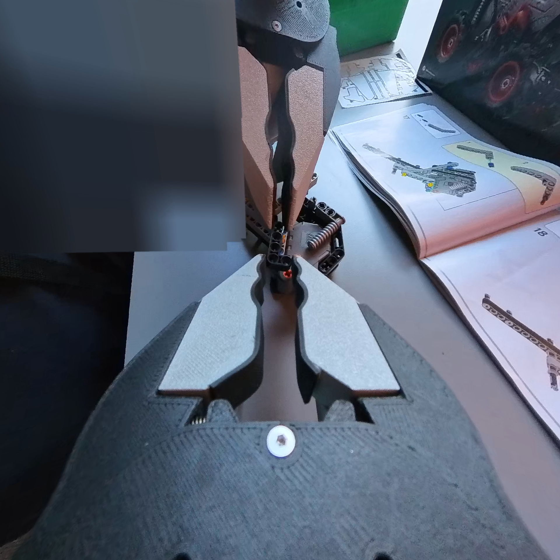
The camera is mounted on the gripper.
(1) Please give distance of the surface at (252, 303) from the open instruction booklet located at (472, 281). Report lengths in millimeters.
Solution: About 169 millimeters, straight-line.
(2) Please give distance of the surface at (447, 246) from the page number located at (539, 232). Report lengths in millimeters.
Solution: About 72 millimeters, straight-line.
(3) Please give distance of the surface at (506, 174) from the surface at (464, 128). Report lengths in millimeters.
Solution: About 103 millimeters, straight-line.
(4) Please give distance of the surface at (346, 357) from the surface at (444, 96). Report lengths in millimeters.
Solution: About 361 millimeters, straight-line.
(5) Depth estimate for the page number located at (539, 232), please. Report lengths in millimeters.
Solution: The camera is 182 millimeters from the page number located at (539, 232).
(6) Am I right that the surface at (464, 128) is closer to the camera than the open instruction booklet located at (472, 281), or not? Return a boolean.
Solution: False
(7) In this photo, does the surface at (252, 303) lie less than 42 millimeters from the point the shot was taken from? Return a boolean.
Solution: False
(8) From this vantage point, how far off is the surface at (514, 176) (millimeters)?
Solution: I'd estimate 186 millimeters.
